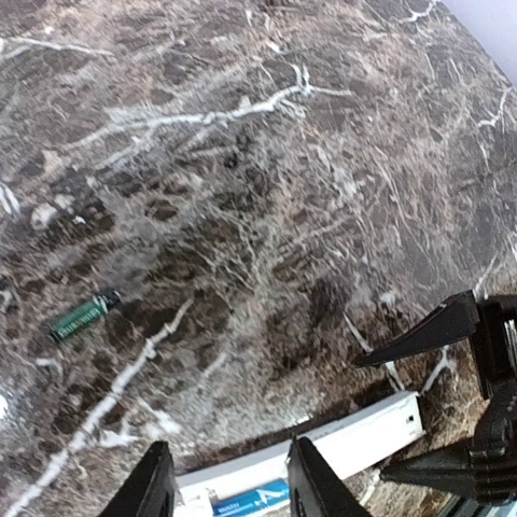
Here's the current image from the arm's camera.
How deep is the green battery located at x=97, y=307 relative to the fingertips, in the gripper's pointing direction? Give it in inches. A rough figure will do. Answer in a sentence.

The along-axis distance from the fingertips to the green battery located at x=97, y=307 works out to 4in.

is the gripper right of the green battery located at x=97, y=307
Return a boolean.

true

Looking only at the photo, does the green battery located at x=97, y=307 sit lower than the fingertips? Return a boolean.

False.

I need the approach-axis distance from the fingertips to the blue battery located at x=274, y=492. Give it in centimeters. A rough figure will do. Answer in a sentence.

Only counting the approach direction, the blue battery located at x=274, y=492 is forward of the fingertip plane by 4cm.

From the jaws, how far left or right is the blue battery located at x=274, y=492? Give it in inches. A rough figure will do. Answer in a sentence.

The lateral move that lines the hand up with the blue battery located at x=274, y=492 is 1in to the right.

